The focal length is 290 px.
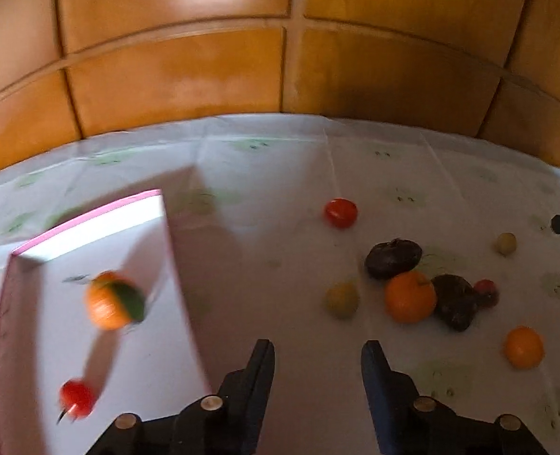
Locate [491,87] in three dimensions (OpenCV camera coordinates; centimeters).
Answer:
(36.9, -27.8, 38.7)

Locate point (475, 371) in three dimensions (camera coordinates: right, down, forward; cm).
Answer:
(14.8, 10.6, 16.5)

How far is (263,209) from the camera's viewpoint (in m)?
0.279

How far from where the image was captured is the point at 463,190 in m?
0.332

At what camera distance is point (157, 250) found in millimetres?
238

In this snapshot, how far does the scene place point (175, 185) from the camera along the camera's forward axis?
307 millimetres

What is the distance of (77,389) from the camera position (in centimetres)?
13.2

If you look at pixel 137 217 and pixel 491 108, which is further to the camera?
pixel 491 108

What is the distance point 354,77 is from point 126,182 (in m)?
0.356

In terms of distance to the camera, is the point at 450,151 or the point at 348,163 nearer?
the point at 348,163

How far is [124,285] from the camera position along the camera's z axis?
0.175 m

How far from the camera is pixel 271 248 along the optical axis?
24.5 centimetres

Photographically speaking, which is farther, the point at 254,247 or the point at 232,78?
the point at 232,78

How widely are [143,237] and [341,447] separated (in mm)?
231

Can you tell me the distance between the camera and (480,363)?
0.170 metres

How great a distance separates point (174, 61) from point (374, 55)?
0.984 ft

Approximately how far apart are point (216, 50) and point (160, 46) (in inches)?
3.50

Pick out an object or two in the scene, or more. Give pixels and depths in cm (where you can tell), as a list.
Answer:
- red tomato [340,212]: 25.7 cm
- yellow-green fruit [343,300]: 19.4 cm
- blurred orange-and-green fruit [114,300]: 16.7 cm
- small red fruit [77,398]
